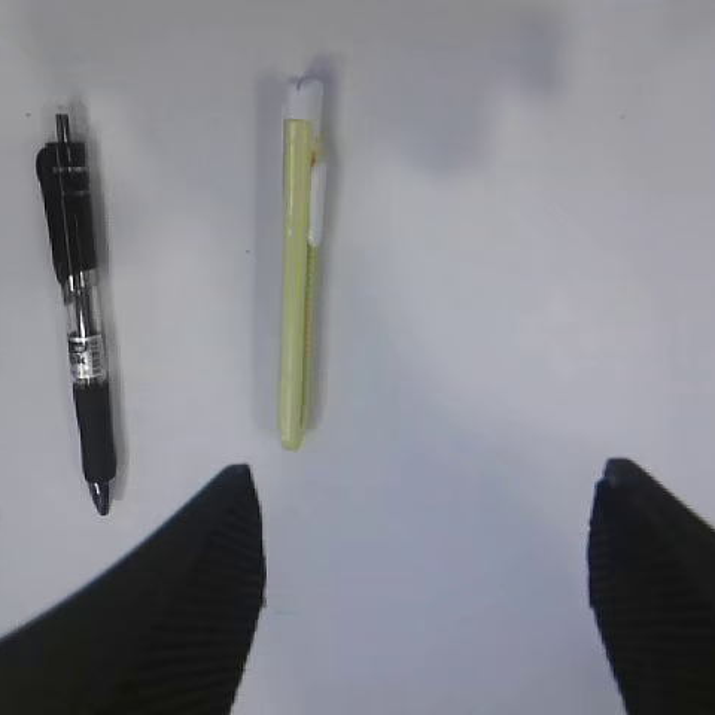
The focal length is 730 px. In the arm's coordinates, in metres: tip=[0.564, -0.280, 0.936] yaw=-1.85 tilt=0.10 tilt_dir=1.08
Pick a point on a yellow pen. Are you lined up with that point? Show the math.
Yellow pen: pixel (303, 163)
Spot straight below the gripper: (454, 243)
Offset right in the image ≈ -0.049 m
Offset up in the image ≈ 0.028 m
Image right, in the arm's axes = (cos(yaw), sin(yaw)) = (cos(-1.85), sin(-1.85)) = (-0.276, -0.961)
Image up, in the arm's axes = (-sin(yaw), cos(yaw)) = (0.961, -0.276)
Move = offset right × image right + offset up × image up = -0.049 × (-0.276, -0.961) + 0.028 × (0.961, -0.276) = (0.040, 0.039) m
New position = tip + move = (0.564, -0.280) + (0.040, 0.039) = (0.604, -0.241) m
Length of the move = √(0.040² + 0.039²) = 0.056 m
Lined up (within 0.02 m)? 0.056 ≥ 0.02, so no
